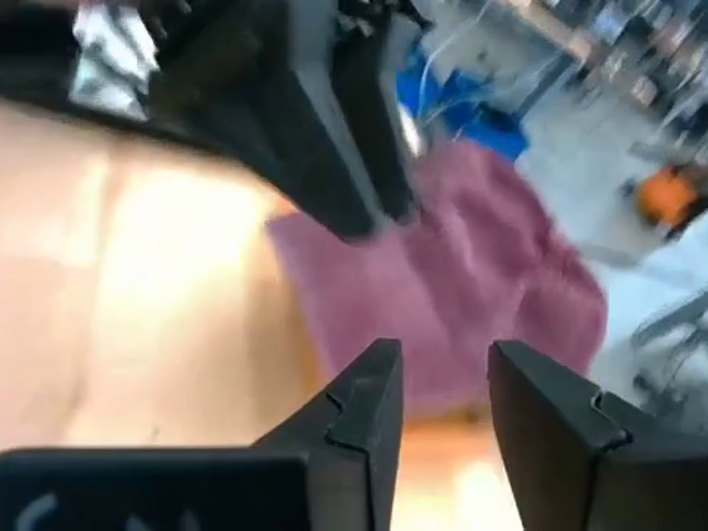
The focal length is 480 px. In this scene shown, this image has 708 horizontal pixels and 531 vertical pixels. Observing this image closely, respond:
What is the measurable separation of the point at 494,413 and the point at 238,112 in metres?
0.102

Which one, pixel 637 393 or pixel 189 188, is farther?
pixel 637 393

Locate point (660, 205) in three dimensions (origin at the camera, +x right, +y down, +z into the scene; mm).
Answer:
(2264, -443, 3318)

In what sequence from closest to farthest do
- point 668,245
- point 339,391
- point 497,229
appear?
point 339,391
point 497,229
point 668,245

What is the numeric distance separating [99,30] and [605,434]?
0.405 metres

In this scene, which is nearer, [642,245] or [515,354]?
[515,354]

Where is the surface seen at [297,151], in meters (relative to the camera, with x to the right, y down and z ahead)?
(-0.015, -0.032, 0.135)

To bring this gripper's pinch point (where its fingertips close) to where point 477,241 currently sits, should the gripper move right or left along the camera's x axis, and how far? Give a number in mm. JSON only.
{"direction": "right", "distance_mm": 57}

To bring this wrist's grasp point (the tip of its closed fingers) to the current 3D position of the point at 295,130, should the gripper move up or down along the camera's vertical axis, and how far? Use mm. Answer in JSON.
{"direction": "up", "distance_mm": 56}

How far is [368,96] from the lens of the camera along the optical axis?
164mm

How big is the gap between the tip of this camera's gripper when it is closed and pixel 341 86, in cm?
10.3

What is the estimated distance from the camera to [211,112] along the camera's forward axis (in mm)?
136

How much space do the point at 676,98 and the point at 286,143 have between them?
5063mm

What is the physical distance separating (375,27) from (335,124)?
0.055 meters

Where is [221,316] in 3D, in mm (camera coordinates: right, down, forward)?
(-80, 31, 304)

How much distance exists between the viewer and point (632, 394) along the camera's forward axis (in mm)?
2041

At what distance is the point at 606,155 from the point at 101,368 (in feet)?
14.640

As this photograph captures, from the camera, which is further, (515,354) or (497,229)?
(497,229)

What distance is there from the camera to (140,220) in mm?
315

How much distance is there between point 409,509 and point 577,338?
0.147 metres

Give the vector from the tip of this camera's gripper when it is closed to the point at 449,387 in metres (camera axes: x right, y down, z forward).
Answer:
(0.032, 0.049, 0.155)

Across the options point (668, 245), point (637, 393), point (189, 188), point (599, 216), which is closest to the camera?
point (189, 188)

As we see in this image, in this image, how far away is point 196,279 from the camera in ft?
1.018

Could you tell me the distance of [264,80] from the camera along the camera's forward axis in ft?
0.421

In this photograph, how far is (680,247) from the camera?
3.630m

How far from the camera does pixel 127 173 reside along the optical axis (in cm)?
33.0

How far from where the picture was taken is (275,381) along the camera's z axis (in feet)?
0.970
